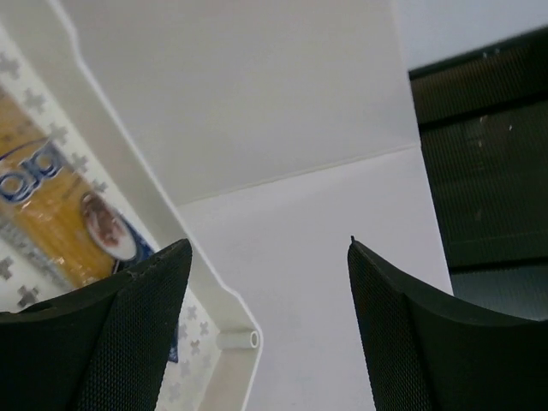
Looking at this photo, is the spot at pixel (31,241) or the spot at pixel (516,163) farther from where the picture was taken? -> the spot at pixel (516,163)
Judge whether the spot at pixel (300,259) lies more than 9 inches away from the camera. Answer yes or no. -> yes
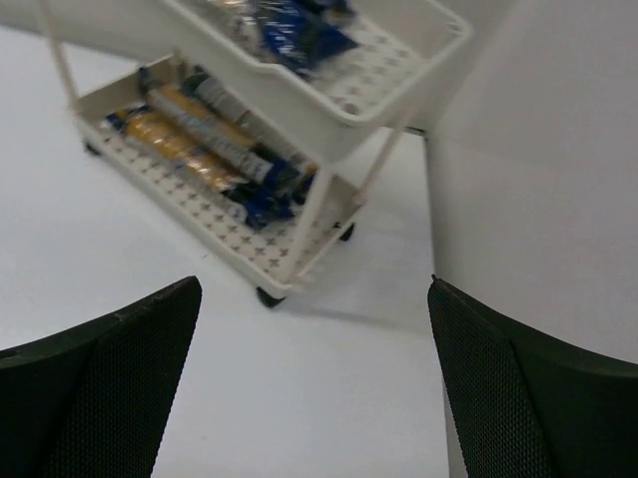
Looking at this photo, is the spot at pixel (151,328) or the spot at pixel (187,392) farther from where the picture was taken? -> the spot at pixel (187,392)
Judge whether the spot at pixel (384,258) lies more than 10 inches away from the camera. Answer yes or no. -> yes
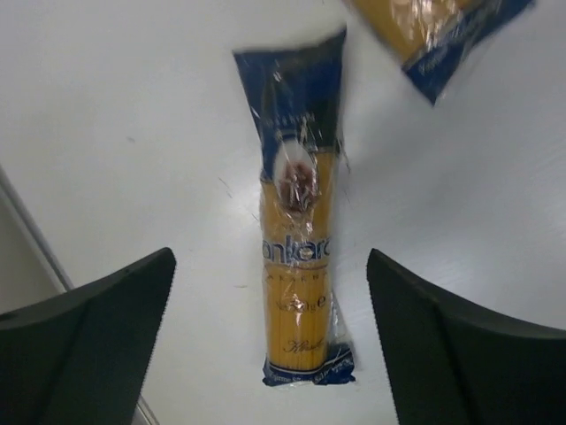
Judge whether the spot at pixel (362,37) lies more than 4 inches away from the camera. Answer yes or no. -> yes
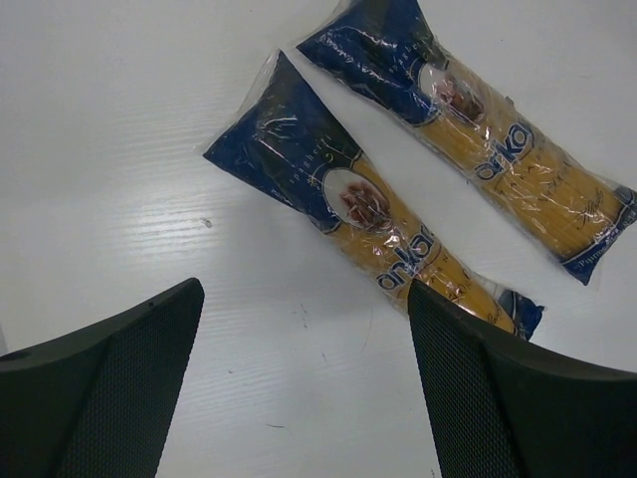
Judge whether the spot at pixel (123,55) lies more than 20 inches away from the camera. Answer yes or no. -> no
